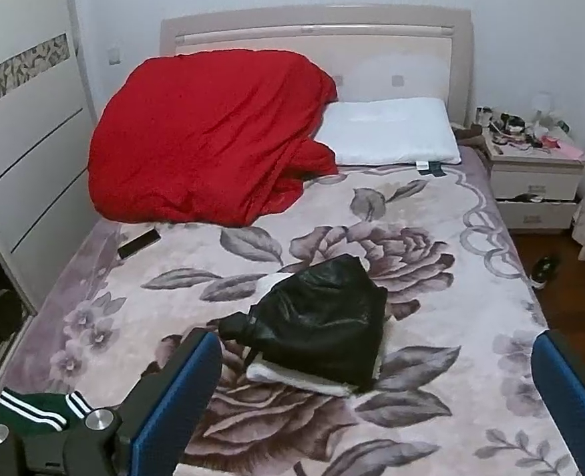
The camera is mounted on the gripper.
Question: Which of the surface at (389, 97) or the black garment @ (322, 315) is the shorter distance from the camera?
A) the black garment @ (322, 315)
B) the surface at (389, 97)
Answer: A

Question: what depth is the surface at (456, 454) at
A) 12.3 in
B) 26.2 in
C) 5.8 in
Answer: B

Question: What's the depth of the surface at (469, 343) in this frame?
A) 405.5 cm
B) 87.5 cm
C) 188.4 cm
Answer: B

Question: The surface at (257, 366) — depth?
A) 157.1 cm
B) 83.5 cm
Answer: B

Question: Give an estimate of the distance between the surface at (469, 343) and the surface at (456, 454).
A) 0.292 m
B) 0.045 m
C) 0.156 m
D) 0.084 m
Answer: A

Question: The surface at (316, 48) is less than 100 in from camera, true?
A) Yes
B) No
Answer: A

